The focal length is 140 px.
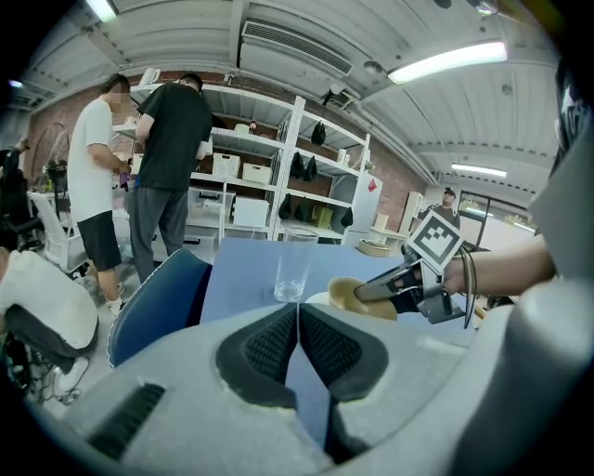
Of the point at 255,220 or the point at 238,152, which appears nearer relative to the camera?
the point at 255,220

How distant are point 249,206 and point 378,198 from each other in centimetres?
182.3

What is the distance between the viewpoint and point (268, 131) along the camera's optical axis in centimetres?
160.4

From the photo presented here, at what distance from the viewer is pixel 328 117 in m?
1.840

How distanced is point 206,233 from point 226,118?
146.2cm

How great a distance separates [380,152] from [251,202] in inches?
113.19

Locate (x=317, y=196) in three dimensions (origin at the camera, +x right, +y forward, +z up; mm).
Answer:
(225, 1521, 437)

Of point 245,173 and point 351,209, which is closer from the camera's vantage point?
point 245,173

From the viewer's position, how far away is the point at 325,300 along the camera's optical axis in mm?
250

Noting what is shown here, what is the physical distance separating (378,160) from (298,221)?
2.180 metres

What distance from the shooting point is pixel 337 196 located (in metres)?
2.022

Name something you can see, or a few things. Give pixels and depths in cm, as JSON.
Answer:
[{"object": "bowl", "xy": [342, 295], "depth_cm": 22.5}]

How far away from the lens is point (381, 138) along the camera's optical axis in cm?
210.7

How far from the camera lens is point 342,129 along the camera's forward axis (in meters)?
1.334

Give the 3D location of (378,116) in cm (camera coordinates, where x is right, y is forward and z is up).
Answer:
(152.6, 196.2, 226.2)

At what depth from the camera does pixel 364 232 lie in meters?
2.027

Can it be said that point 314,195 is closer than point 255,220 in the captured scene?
No

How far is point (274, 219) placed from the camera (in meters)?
1.392
